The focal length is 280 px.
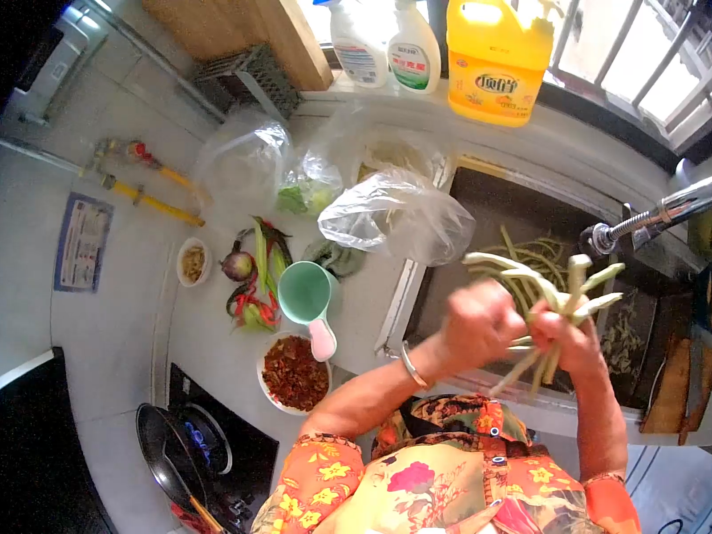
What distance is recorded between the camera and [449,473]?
0.191m

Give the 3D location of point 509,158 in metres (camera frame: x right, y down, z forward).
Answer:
(0.300, -0.224, 0.459)

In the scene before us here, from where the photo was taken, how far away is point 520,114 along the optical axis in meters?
0.334

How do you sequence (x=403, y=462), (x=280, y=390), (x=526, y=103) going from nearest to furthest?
(x=403, y=462) < (x=526, y=103) < (x=280, y=390)

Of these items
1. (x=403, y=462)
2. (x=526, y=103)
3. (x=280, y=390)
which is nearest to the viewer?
(x=403, y=462)

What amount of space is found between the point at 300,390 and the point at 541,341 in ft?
1.455

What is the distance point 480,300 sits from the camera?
23.1cm

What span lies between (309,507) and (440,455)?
0.442 feet

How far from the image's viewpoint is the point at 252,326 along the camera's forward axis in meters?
0.563

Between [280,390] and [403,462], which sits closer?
[403,462]

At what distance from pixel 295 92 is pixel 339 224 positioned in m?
0.368

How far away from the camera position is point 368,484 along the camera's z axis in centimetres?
19.5

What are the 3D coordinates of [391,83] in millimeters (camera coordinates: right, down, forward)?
(60, -375, 467)

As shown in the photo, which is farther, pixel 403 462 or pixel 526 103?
pixel 526 103

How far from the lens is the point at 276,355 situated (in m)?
0.528

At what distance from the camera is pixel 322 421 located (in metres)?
0.287

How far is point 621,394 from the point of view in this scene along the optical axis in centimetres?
39.9

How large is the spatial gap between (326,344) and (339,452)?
16.5 cm

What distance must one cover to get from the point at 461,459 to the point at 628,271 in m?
0.686

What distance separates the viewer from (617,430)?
167 millimetres

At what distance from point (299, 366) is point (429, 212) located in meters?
0.368

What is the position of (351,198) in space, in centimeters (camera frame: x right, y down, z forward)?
(-0.6, -8.3, 33.0)
